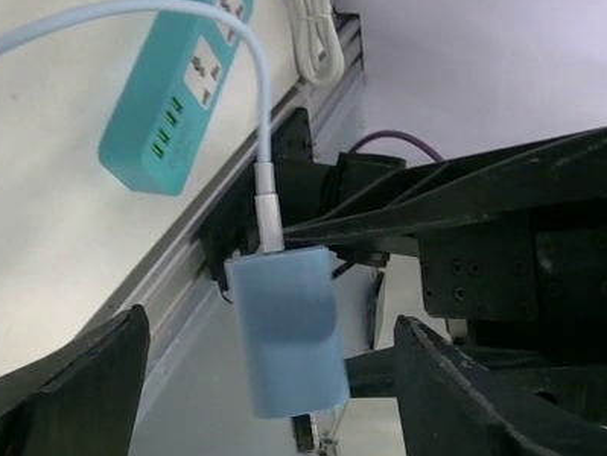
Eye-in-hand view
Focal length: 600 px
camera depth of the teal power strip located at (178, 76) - 35.1 centimetres
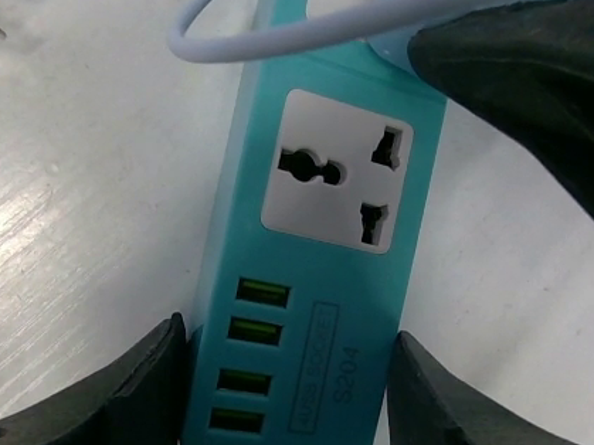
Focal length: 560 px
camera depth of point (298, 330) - 13.2 centimetres
